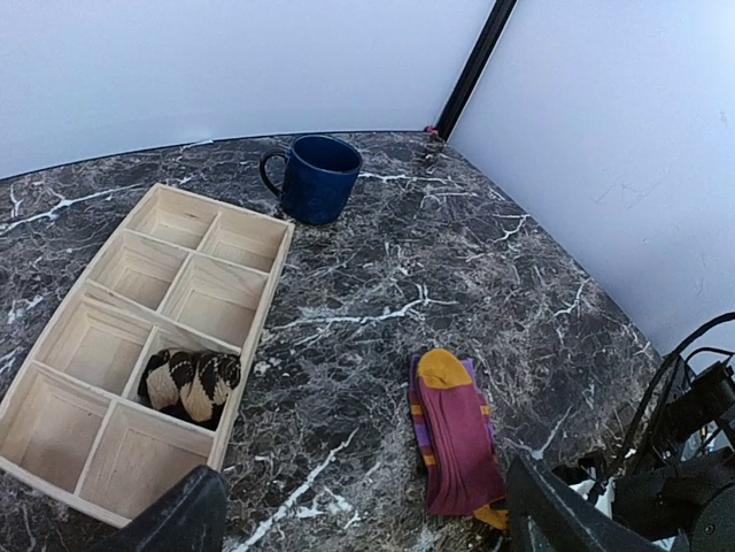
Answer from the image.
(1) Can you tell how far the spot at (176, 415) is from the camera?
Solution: 25.5 cm.
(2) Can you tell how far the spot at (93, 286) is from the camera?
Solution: 27.1 cm.
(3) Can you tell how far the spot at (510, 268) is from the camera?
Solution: 56.9 cm.
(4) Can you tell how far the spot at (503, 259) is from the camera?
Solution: 58.0 cm.
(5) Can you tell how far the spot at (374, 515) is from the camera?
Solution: 27.3 cm.
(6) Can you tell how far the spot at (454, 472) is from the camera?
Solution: 29.9 cm.
